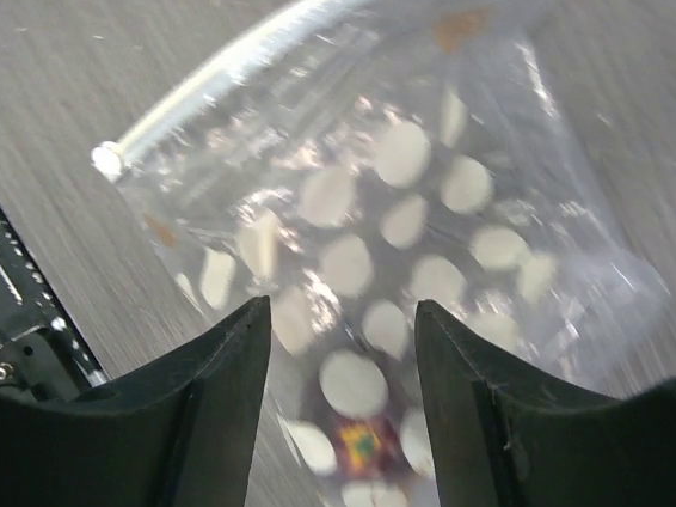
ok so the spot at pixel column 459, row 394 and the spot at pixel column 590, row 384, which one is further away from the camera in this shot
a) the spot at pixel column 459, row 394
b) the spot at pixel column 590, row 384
b) the spot at pixel column 590, row 384

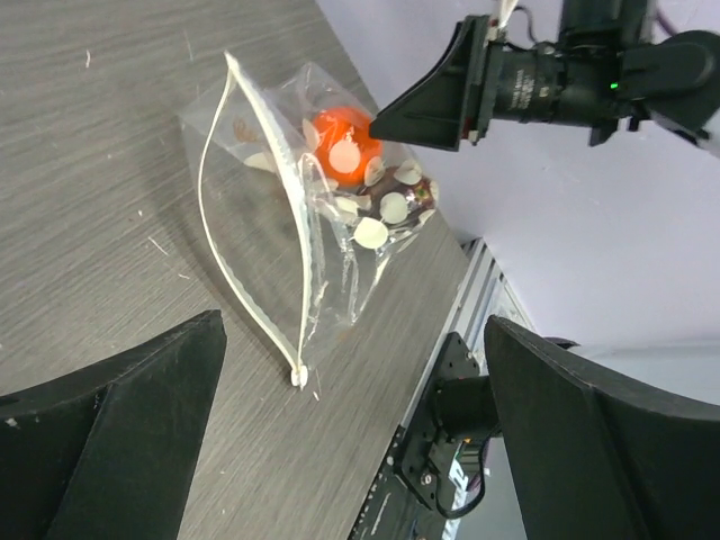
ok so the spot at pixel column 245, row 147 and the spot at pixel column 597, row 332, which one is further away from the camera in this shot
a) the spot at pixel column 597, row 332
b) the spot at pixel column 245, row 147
a) the spot at pixel column 597, row 332

